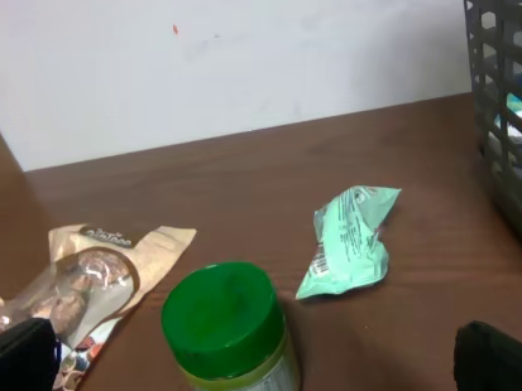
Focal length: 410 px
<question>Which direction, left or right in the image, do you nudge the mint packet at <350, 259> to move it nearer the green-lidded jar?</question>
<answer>Left.</answer>
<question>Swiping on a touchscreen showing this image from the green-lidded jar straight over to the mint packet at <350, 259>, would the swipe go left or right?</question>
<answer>Right.</answer>
